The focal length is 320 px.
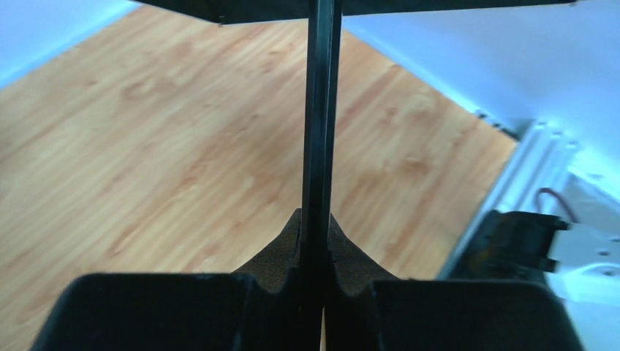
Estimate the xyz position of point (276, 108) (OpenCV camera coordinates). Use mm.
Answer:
(-67, -118, 530)

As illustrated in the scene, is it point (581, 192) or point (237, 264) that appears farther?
point (581, 192)

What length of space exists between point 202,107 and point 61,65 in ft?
0.844

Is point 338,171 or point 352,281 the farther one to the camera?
point 338,171

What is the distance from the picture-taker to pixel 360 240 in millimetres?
452

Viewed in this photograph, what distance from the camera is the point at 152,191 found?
0.457 m

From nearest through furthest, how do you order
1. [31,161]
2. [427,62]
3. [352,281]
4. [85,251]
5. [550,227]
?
[352,281]
[550,227]
[85,251]
[31,161]
[427,62]

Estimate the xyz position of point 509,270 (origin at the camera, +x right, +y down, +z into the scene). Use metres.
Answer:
(0.199, 0.094, 0.322)

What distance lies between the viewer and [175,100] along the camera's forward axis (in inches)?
20.56

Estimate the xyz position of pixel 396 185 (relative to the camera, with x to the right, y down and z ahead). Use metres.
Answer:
(0.126, 0.010, 0.491)

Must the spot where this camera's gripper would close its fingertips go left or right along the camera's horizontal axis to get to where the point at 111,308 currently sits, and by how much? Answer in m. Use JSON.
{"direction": "left", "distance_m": 0.019}

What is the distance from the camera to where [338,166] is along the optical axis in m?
0.497

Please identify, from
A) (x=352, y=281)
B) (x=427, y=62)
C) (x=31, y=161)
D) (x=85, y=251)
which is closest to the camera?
(x=352, y=281)

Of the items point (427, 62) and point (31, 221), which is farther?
point (427, 62)

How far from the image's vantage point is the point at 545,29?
0.455 metres

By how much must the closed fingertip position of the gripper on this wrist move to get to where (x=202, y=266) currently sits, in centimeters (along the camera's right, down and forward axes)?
(-15.1, 10.0, 27.3)

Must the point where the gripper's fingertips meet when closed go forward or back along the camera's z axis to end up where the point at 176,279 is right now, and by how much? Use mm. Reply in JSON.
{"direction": "back", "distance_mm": 115}

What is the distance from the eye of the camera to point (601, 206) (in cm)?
50.0

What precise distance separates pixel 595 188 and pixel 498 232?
305 mm

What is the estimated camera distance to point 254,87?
1.786 ft

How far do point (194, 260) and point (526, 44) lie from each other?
23.22 inches

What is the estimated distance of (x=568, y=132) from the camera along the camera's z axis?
548 millimetres

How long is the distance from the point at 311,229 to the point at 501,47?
57.2cm

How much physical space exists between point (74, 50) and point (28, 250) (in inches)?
13.81

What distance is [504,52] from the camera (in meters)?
0.514

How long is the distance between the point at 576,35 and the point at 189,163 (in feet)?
1.923

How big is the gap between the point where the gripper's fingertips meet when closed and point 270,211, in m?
0.318
